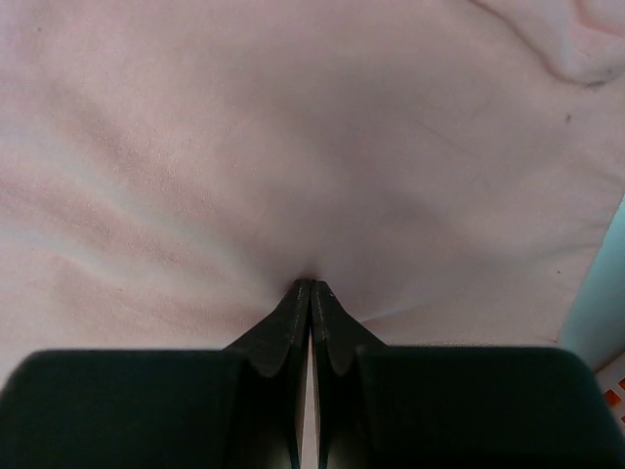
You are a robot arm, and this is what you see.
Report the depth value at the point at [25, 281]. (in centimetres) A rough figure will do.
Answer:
The depth is 13 cm.
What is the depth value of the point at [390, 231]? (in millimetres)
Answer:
142 mm or so.
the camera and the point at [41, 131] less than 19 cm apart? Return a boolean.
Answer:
true
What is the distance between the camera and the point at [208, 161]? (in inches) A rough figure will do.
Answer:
Approximately 5 in.
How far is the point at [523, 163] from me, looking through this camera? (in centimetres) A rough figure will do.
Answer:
Estimated at 14 cm.
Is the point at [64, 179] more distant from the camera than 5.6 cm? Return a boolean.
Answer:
true
